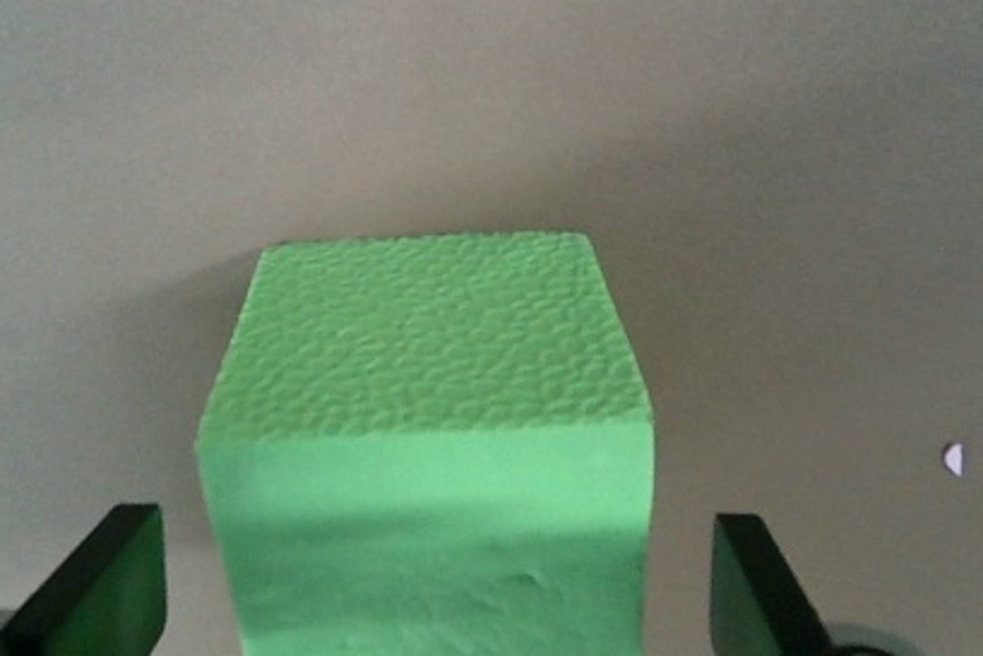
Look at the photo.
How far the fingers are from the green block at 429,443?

My estimate: 51 millimeters.

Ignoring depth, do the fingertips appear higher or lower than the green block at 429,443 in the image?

In the image, the fingertips appear lower than the green block at 429,443.

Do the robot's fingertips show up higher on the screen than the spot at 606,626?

Yes.

